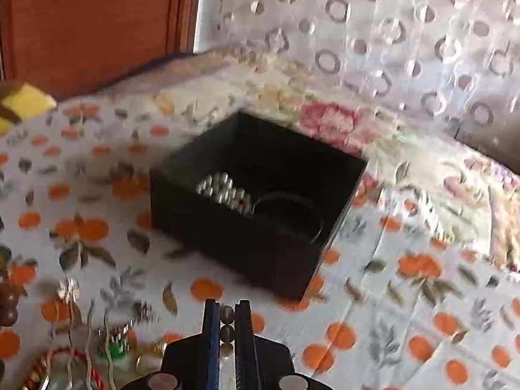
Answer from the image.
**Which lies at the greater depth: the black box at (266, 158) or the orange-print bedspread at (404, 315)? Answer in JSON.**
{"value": "black box"}

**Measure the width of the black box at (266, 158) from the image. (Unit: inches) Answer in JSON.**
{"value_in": 5.6}

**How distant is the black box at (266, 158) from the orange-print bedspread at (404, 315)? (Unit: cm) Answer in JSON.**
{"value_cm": 18.4}

